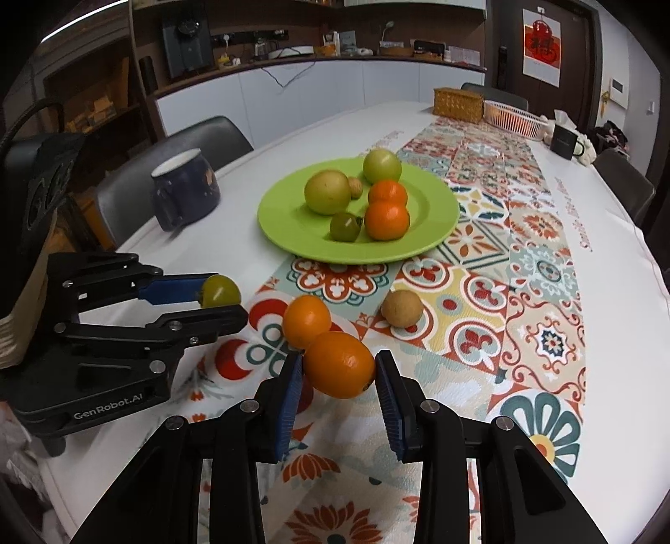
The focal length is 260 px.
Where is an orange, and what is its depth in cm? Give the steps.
Pixel: (338, 363)
Edge pixels: (307, 349), (371, 381)
Apparent size = sqrt((371 - 307)^2 + (381 - 349)^2) = 72 px
True size: about 3.2 cm
Distance = focal length * true size / apparent size = 260 * 3.2 / 72 = 11.6 cm
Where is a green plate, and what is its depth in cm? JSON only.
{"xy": [289, 223], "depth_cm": 25.4}
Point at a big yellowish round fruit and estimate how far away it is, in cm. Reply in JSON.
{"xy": [326, 189], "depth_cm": 23.9}
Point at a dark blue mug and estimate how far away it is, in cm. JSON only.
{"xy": [184, 193], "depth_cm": 27.1}
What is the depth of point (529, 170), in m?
0.38
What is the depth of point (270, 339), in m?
0.18
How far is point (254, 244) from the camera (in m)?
0.26
